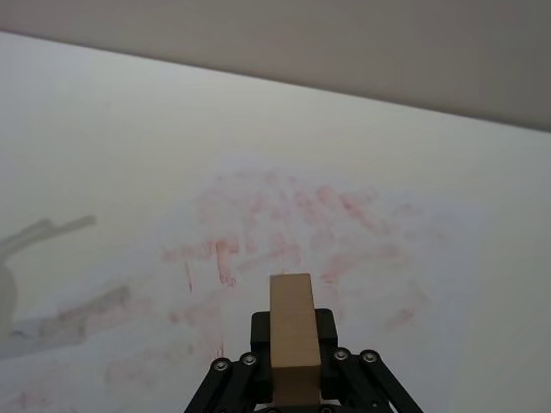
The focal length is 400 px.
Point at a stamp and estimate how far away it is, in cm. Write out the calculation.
Location: (293, 326)
Endpoints: (269, 340), (318, 338)
Size in the image = √((318 − 269)² + (340 − 338)²) = 49 px
Actual size ≈ 1.9 cm
Depth = focal length × actual size ÷ size in the image = 400 × 1.9 ÷ 49 = 15.5 cm
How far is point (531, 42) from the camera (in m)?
0.330
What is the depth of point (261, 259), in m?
0.251
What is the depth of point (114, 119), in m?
0.403
